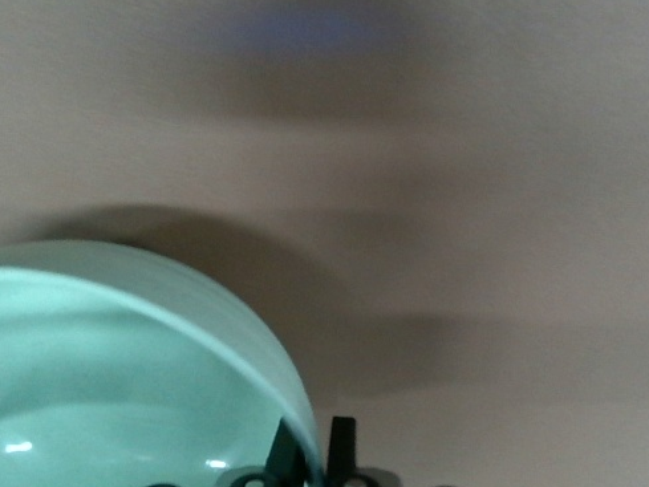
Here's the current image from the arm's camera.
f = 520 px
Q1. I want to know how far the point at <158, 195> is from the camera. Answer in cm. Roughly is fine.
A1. 16 cm.

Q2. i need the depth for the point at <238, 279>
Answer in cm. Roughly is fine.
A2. 18 cm.

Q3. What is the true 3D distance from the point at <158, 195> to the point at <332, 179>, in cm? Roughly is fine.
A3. 5 cm.

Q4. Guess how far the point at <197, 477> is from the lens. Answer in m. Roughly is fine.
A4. 0.18 m.

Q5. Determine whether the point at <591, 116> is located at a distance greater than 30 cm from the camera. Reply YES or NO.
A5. NO.

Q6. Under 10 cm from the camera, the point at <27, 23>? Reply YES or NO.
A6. NO.

